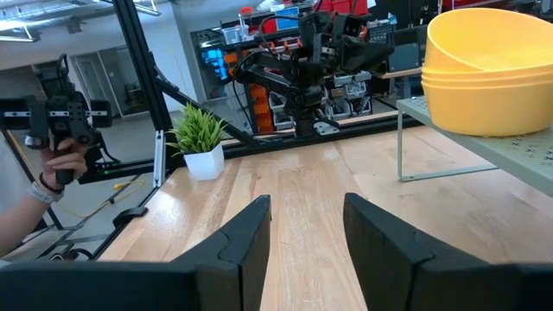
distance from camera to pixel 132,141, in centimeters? Around 358.4 centimetres.
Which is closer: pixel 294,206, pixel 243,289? The closer one is pixel 243,289.
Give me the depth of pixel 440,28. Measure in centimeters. Somewhere near 27.2 centimetres.
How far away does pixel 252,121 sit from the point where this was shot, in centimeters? The camera is 264.9 centimetres from pixel 252,121.
